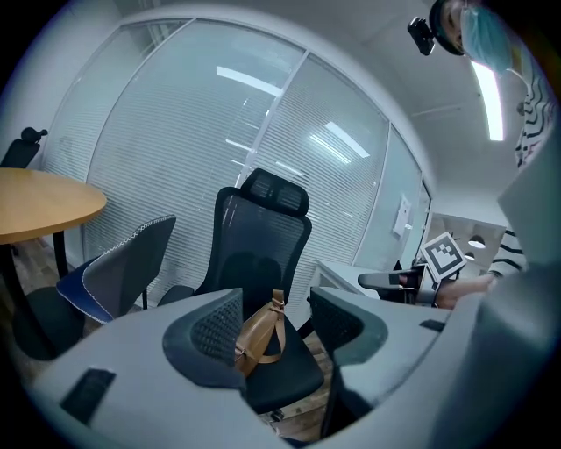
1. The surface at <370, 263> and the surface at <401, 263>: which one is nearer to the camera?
surface at <370, 263>
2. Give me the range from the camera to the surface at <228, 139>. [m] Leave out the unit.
0.618
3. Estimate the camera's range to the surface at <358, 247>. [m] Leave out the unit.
1.083
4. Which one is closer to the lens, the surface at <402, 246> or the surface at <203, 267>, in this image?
surface at <203, 267>
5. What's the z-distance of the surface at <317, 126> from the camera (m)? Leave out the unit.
0.764
